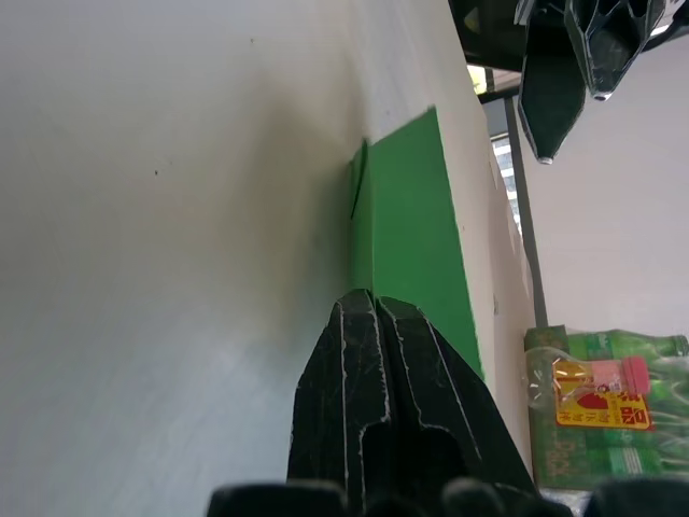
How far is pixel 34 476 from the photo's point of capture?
2.70 inches

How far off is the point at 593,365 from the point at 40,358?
494 mm

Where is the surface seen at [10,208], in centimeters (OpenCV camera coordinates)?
(-5.7, -0.8, 7.1)

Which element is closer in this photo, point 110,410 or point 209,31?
point 110,410

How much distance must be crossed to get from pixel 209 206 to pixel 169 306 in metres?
0.030

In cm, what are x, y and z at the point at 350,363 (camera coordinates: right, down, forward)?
(0.1, 1.7, 6.6)

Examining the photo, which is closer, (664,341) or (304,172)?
(304,172)

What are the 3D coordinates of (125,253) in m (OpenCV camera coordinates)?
(-0.046, 0.000, 0.088)

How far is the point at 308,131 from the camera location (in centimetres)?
16.2

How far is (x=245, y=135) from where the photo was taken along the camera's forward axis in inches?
5.07

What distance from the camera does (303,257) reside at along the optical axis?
145 millimetres

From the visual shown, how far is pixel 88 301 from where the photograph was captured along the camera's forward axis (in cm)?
8.0

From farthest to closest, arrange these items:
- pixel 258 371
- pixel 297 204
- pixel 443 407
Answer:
1. pixel 297 204
2. pixel 258 371
3. pixel 443 407

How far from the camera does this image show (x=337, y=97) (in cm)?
18.8

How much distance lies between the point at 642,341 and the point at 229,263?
0.501 metres

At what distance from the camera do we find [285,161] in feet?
0.477

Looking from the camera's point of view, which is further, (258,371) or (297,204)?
(297,204)

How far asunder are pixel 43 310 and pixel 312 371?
0.049m

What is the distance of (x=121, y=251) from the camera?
0.087 metres

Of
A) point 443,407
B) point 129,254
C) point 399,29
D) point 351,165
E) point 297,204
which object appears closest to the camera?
point 443,407

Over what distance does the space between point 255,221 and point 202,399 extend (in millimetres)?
53

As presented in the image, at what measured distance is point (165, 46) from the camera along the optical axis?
105mm

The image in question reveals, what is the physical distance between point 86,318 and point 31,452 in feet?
0.076
